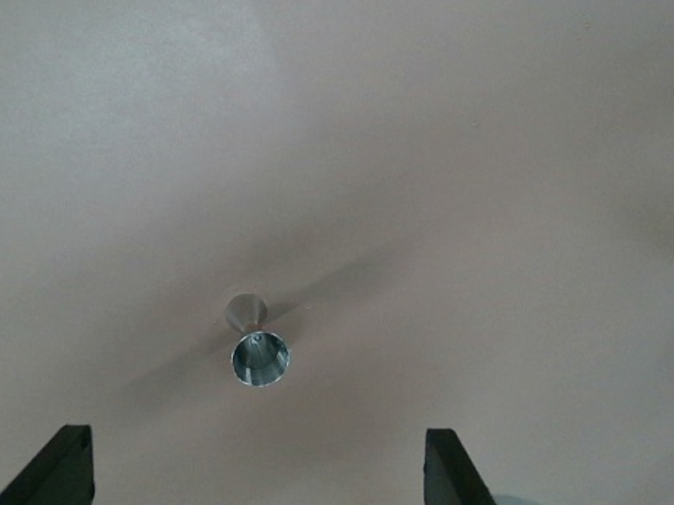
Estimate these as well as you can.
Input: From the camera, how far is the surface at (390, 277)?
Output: around 0.591 m
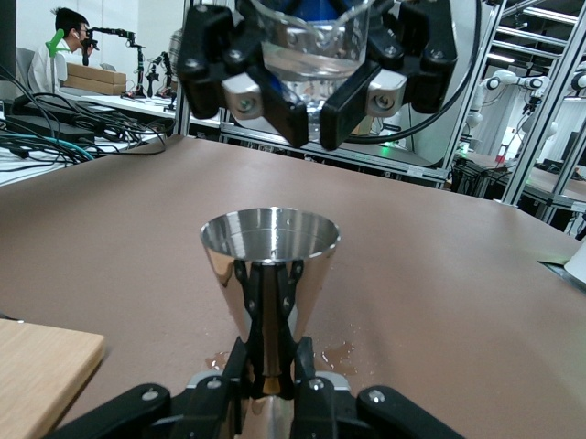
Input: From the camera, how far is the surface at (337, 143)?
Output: around 0.206 m
